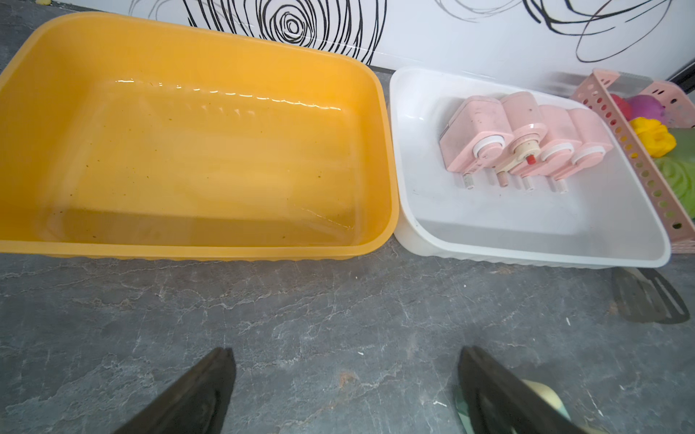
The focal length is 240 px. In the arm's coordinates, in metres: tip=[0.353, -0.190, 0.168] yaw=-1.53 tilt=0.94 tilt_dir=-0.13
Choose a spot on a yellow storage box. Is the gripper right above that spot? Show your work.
Yellow storage box: pixel (189, 150)
Going straight down, the gripper lands at: (308, 349)
Offset right in the picture ≈ -0.154 m
Offset up in the picture ≈ 0.199 m
Picture right, in the arm's axes = (cos(yaw), sin(yaw)) = (cos(-1.53), sin(-1.53)) = (0.041, -0.999)
Picture up, in the arm's axes = (-sin(yaw), cos(yaw)) = (0.999, 0.041)
Move = offset right × picture right + offset up × picture up = -0.154 × (0.041, -0.999) + 0.199 × (0.999, 0.041) = (0.192, 0.162) m
Goal = tip + move = (0.353, -0.190) + (0.192, 0.162) = (0.545, -0.028) m
Distance to move = √(0.192² + 0.162²) = 0.251 m
Lined up (within 0.02 m)? 0.251 ≥ 0.02, so no
